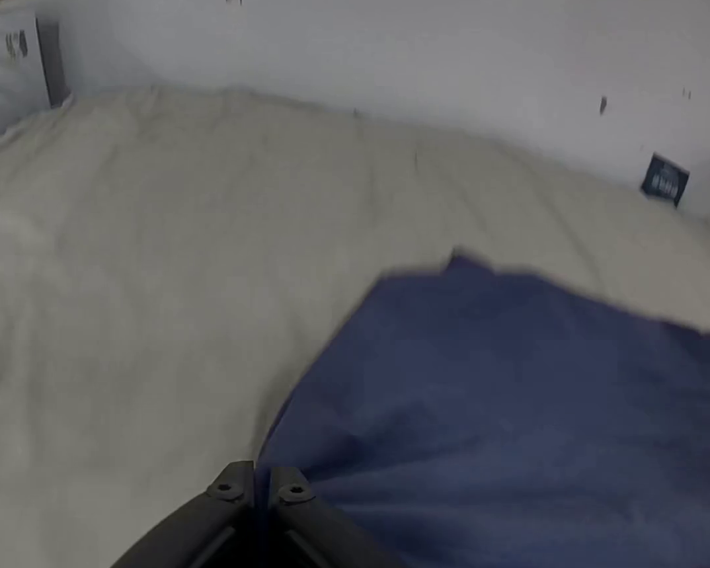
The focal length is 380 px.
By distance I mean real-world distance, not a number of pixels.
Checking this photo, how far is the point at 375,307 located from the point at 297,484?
0.21m

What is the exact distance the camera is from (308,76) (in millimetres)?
884

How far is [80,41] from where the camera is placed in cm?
80.0

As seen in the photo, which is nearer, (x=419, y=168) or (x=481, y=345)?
(x=481, y=345)

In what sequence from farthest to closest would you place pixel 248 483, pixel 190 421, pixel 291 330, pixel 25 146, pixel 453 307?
1. pixel 25 146
2. pixel 453 307
3. pixel 291 330
4. pixel 190 421
5. pixel 248 483

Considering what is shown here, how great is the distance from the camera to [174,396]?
0.21m

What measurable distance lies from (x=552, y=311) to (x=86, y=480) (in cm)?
39.4

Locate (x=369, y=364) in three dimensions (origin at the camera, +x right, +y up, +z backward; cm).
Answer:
(1.1, -5.3, -24.6)

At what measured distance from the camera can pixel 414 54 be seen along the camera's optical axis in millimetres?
827

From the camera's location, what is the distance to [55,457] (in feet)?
0.52

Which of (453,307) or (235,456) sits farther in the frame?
(453,307)

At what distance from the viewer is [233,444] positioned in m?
0.20

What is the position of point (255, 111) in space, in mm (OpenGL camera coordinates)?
(-187, 353, -694)

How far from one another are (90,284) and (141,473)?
0.18 m

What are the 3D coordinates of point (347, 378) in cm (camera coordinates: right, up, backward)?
(-0.4, -5.9, -23.3)

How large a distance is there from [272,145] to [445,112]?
22.10 inches

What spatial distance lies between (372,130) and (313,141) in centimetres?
16.4

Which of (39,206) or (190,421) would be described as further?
(39,206)

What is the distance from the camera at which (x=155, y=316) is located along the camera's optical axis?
0.26 metres

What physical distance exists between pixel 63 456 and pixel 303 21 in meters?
0.99

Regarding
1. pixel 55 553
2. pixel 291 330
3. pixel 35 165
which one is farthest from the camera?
pixel 35 165

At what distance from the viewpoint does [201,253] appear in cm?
32.3

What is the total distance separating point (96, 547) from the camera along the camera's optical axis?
0.13 metres
